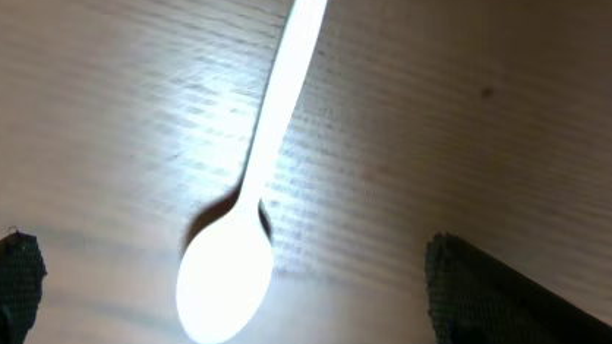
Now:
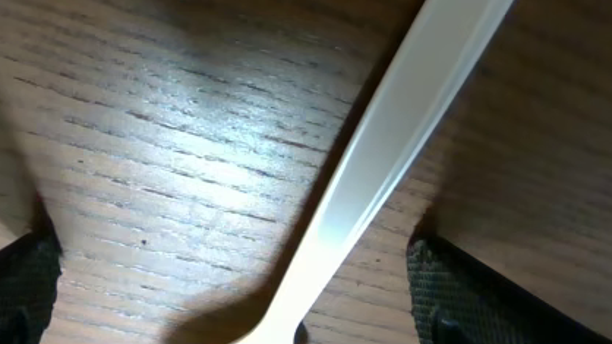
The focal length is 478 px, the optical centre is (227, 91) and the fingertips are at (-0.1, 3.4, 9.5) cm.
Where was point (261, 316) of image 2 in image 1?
[236, 199]
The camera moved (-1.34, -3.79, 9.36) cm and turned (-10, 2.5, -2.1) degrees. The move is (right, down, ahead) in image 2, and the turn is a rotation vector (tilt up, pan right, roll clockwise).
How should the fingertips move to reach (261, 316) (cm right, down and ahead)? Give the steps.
In image 1: (236, 199)
Lens distortion: small
With the camera's turn undone = (236, 199) rotated by (10, -2.5, 2.1) degrees = (213, 114)
Shift in y = 114 - 316 = -202 px
Pixels from centre = 114 - 91 = 23 px
Depth = (focal length * move down - pixels from centre * move ahead) / shift = (478 * (-3.79) - 23 * 9.36) / (-202) = (-1811.62 - 215.28) / (-202) = -2026.9 / (-202) = 10.0 cm
Right of the camera = (x - centre x) * depth / focal length = (261 - 227) * 10.0 / 478 = 0.7 cm
Down from the camera = (y - centre y) * depth / focal length = (316 - 91) * 10.0 / 478 = 4.7 cm
From the fingertips = (right, down, depth) - fingertips = (0.7, 4.7, 10.0) - (-0.1, 3.4, 9.5) = (0.8, 1.3, 0.5) cm
Is that point where the fingertips would close? maybe
